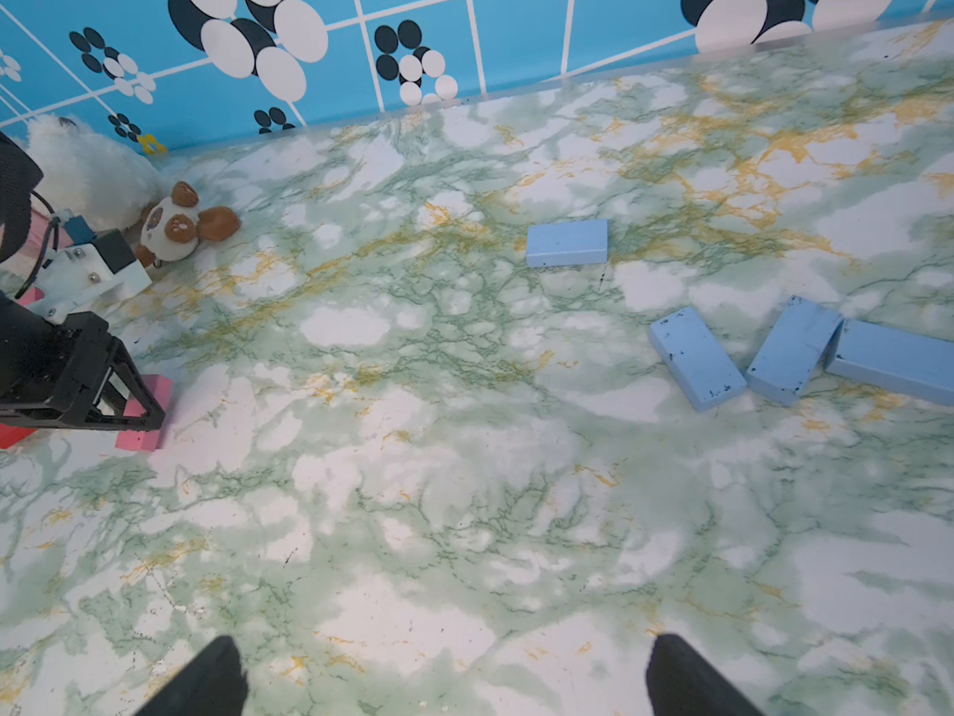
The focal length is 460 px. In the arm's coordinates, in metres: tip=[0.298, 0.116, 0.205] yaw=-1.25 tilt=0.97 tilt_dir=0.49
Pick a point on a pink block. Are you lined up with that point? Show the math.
Pink block: pixel (142, 442)
Spot straight below the gripper: (519, 662)
Gap right in the image ≈ -0.298 m
Gap up in the image ≈ 0.147 m
Image right, in the arm's axes = (cos(yaw), sin(yaw)) = (cos(-1.25), sin(-1.25)) = (0.315, -0.949)
Image up, in the arm's axes = (-sin(yaw), cos(yaw)) = (0.949, 0.315)
Move = gap right × image right + gap up × image up = -0.298 × (0.315, -0.949) + 0.147 × (0.949, 0.315) = (0.046, 0.329) m
Target = tip + move = (0.298, 0.116) + (0.046, 0.329) = (0.344, 0.445) m
Distance to move = √(0.046² + 0.329²) = 0.332 m
Lined up (within 0.02 m)? 0.332 ≥ 0.02, so no
